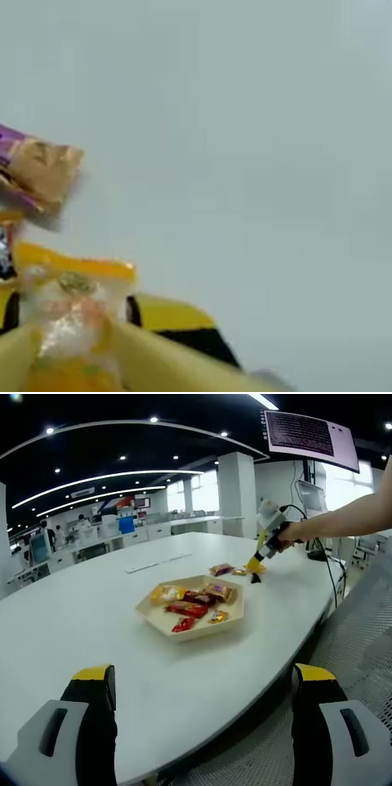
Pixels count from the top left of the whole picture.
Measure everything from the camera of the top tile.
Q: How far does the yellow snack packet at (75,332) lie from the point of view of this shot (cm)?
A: approximately 11.2 centimeters
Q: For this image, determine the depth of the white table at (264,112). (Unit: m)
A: approximately 0.232 meters
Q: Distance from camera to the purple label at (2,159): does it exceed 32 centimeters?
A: no
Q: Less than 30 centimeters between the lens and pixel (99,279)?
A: yes
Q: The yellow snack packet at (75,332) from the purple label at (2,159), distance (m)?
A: approximately 0.085 meters
